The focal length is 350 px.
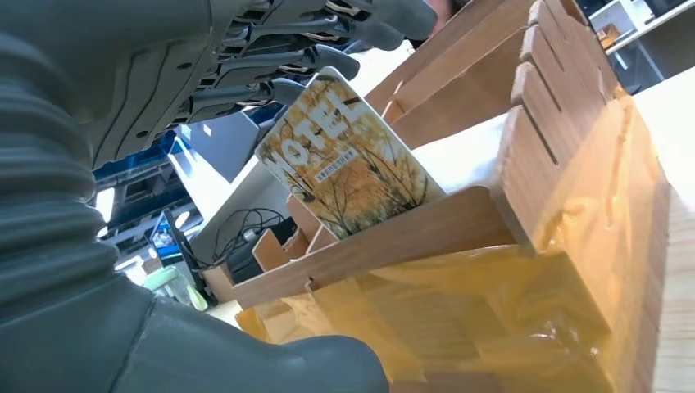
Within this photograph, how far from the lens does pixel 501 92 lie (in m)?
0.129
